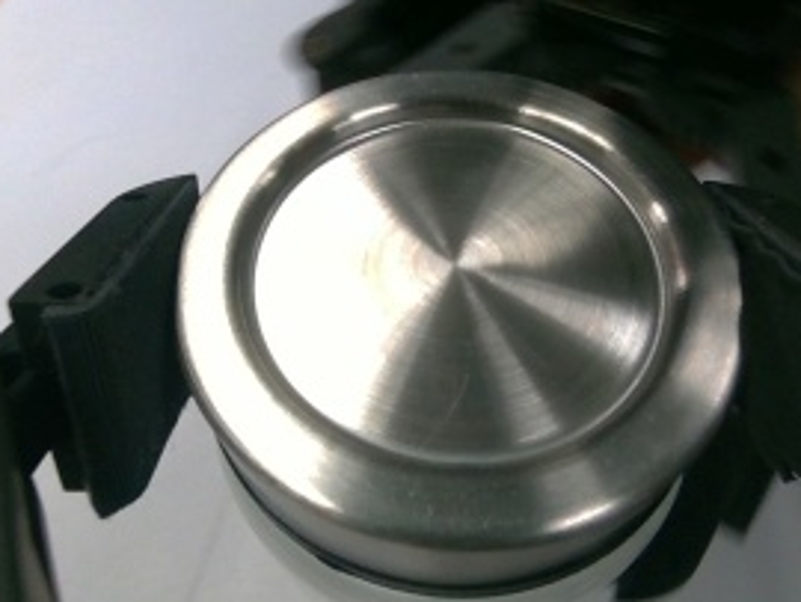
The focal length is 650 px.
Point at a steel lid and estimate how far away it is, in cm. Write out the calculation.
Pixel: (461, 274)
Opposite edges: (182, 332), (737, 332)
Size in the image = 737 - 182 = 555 px
True size ≈ 6.7 cm
Distance = focal length × true size / size in the image = 650 × 6.7 / 555 = 7.8 cm
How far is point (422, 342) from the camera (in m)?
0.077
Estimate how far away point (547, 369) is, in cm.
7.6
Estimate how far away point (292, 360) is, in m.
0.076
